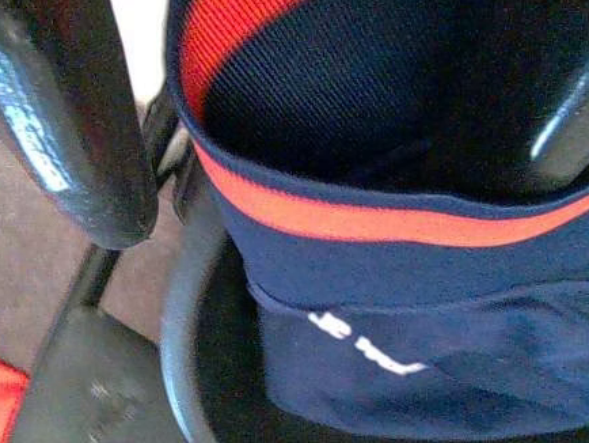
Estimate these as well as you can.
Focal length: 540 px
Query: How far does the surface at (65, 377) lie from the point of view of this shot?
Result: 0.262 m
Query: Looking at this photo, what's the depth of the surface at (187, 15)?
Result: 0.075 m
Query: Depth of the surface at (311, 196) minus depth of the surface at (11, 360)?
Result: -0.413 m
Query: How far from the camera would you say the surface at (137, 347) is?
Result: 0.280 m
